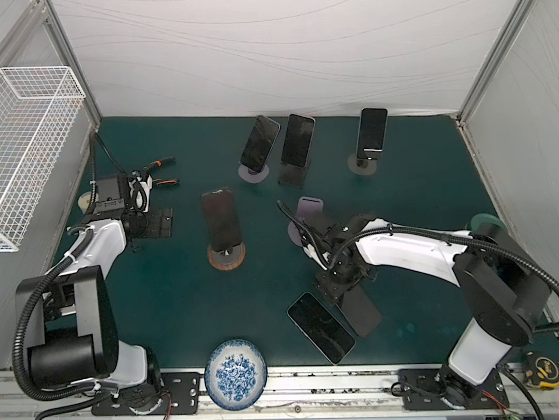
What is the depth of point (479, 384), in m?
0.624
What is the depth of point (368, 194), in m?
1.139
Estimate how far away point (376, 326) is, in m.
0.825
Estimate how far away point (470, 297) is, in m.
0.482
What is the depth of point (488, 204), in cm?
105.4
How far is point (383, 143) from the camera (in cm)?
105.3
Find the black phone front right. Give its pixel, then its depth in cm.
(332, 339), 104.9 cm
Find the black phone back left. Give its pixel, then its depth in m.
(257, 149), 1.297 m
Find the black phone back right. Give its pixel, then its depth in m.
(373, 125), 1.053 m
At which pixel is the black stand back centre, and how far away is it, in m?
(292, 176), 1.111 m
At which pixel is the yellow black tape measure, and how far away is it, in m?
(542, 371), 0.754 m
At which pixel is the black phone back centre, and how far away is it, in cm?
(297, 144), 104.0 cm
